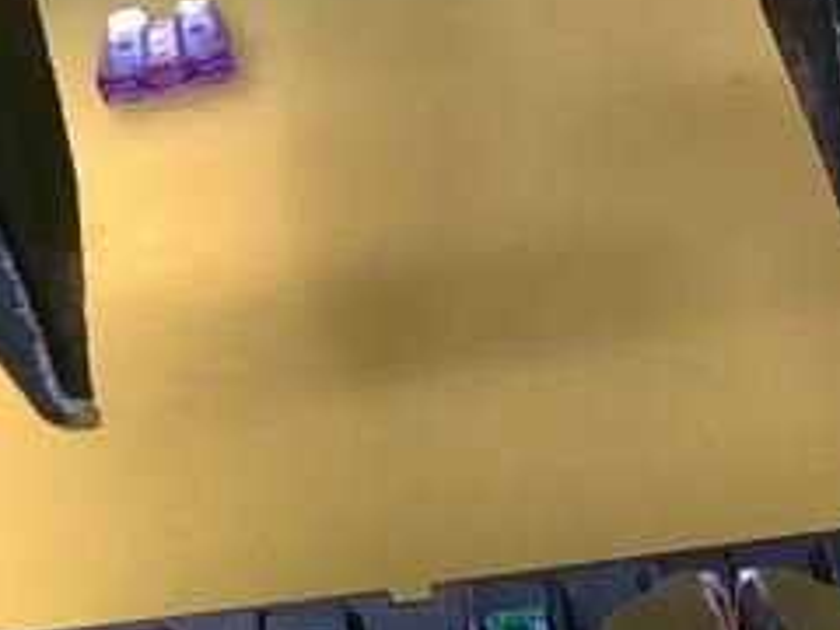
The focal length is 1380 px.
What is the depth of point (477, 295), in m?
0.163
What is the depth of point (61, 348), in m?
0.117
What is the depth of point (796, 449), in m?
0.151
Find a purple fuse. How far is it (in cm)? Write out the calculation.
Location: (148, 57)
Edges: (98, 61), (229, 37)
Apparent size = √((229 − 98)² + (61 − 37)²) = 133 px
Real size ≈ 1.7 cm
Distance = focal length × real size / apparent size = 1380 × 1.7 / 133 = 17.6 cm
